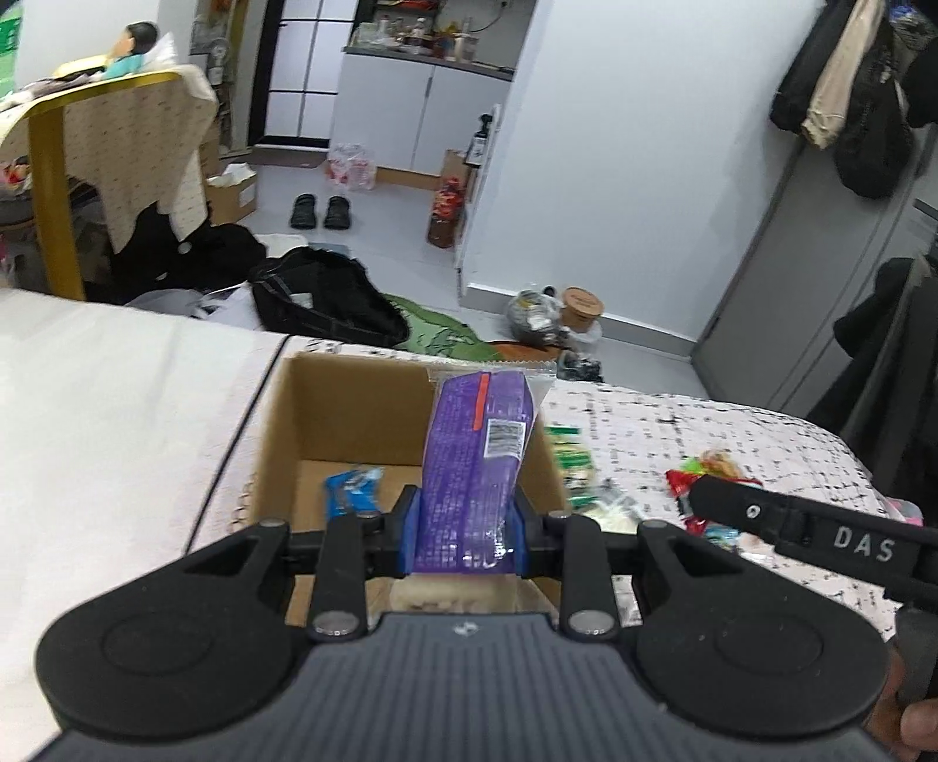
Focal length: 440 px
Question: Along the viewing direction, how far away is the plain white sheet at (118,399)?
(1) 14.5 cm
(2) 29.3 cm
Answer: 2

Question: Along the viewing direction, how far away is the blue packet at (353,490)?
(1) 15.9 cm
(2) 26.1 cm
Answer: 2

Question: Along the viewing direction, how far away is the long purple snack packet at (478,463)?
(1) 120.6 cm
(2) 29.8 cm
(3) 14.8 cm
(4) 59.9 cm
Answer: 3

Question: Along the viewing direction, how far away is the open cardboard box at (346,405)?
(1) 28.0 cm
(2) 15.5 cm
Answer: 1

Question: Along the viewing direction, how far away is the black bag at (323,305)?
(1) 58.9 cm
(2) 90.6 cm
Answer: 2

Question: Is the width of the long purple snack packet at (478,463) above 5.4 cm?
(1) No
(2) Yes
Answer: 1

